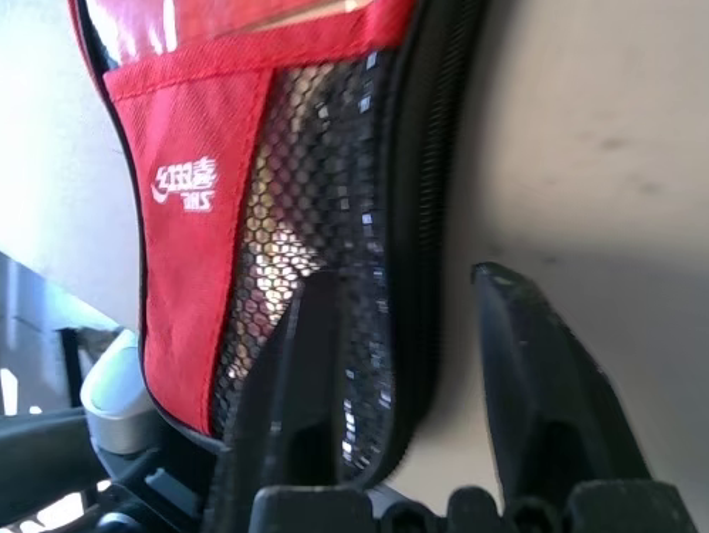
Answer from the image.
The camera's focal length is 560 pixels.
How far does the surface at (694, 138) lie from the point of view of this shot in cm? 12.0
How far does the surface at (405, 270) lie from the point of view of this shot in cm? 13.8
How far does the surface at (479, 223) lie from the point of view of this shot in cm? 15.1
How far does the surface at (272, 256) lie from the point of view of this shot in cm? 15.6
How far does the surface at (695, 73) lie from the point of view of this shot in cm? 11.8
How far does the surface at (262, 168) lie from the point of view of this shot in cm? 15.3
